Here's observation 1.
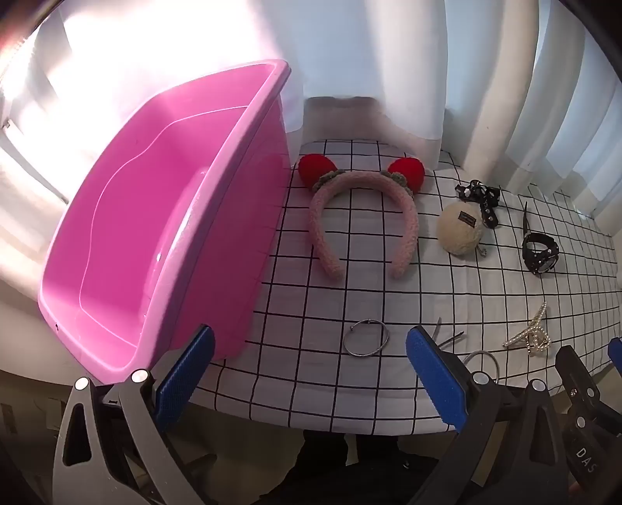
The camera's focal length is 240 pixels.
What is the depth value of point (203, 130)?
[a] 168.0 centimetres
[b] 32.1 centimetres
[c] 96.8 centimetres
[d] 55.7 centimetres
b
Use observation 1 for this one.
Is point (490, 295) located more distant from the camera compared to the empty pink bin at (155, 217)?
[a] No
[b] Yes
a
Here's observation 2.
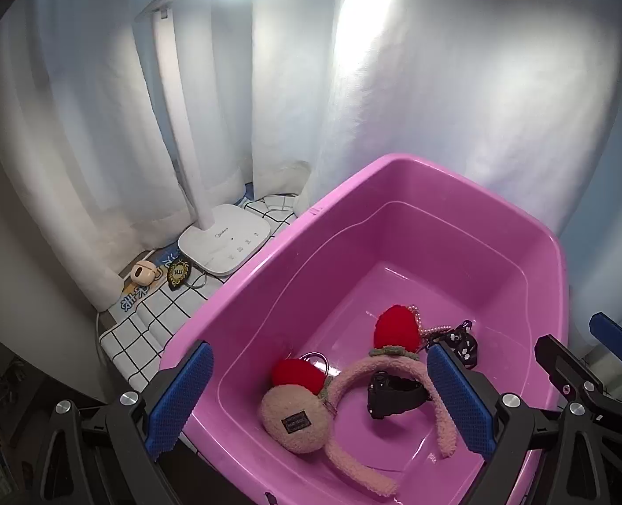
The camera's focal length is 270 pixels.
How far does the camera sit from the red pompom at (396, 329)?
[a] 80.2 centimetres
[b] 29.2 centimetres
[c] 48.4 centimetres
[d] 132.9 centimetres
b
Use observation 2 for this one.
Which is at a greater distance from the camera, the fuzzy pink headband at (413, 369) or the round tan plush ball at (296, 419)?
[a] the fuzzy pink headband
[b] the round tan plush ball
a
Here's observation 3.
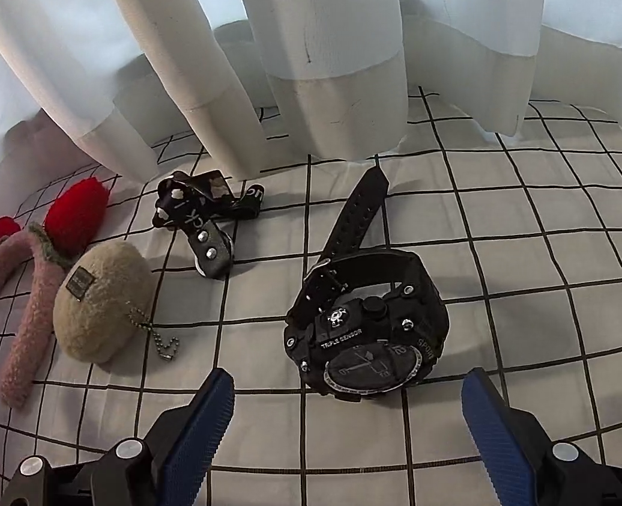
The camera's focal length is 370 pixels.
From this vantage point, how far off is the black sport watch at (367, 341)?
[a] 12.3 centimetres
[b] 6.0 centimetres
a
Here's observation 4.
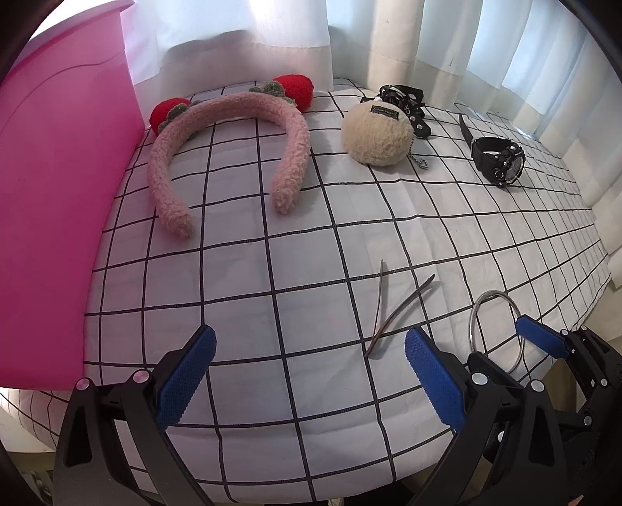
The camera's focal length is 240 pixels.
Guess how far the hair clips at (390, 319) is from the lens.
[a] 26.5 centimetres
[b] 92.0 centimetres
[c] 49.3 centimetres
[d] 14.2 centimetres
d
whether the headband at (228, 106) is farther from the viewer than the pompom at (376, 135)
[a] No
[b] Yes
b
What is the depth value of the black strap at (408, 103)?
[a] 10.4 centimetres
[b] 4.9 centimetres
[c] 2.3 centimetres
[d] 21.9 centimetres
d
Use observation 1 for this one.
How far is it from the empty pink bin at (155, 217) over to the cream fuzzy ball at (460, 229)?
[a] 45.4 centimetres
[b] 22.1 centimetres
a
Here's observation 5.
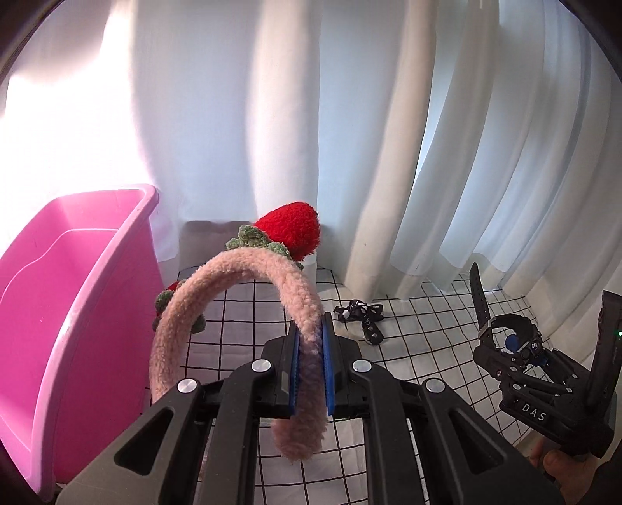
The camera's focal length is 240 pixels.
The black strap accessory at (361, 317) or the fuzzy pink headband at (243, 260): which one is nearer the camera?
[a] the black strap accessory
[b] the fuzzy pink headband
b
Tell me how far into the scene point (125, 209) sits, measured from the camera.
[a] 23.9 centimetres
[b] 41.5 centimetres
a
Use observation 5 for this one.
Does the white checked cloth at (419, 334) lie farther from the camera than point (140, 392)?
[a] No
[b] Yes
b
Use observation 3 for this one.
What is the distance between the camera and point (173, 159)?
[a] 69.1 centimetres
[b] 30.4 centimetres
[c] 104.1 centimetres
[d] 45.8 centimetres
b
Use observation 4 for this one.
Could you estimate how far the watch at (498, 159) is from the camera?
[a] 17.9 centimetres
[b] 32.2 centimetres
a
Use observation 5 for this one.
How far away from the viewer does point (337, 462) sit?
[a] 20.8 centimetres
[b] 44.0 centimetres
a
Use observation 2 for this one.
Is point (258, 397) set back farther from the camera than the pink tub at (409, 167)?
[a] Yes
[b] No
b
